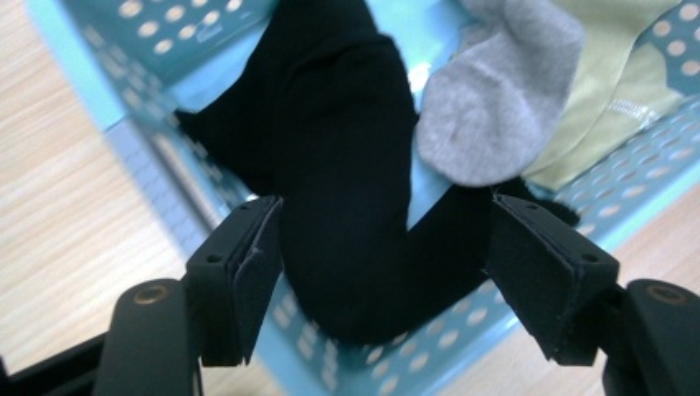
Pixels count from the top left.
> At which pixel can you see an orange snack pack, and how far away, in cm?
no orange snack pack in this image
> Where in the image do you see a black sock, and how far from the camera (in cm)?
(355, 165), 20.5 centimeters
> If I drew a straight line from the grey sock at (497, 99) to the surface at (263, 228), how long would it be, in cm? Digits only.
16.8
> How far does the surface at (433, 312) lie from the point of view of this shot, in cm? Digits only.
16.9
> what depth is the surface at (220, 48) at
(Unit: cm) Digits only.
21.2
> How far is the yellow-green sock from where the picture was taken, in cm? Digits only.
21.1
